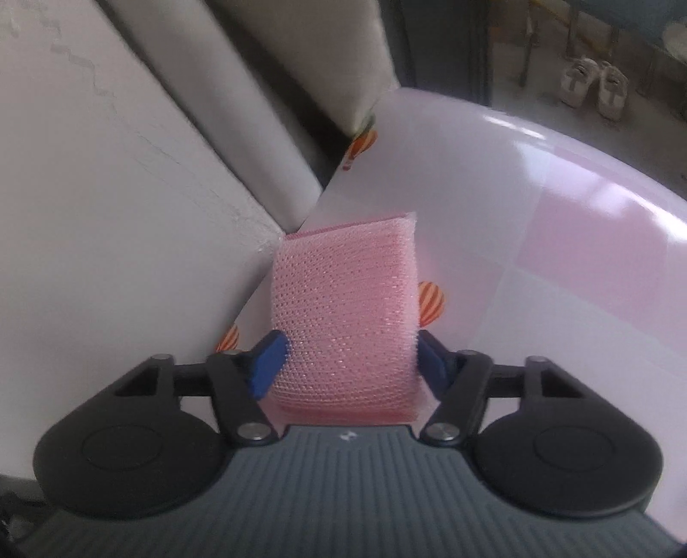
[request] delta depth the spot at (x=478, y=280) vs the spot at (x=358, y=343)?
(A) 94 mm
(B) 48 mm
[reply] B
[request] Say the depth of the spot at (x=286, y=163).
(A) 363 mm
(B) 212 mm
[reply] B
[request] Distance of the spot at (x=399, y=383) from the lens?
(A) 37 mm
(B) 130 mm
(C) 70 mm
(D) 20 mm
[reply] B
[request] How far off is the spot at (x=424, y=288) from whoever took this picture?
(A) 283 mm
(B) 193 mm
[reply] B
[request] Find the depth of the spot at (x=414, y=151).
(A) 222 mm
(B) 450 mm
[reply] A
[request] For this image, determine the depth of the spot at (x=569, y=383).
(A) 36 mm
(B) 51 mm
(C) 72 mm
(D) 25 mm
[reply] C
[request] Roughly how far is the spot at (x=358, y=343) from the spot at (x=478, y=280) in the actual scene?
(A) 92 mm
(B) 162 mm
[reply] A
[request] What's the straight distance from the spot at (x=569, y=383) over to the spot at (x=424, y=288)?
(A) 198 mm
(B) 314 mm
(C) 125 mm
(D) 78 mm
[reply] C
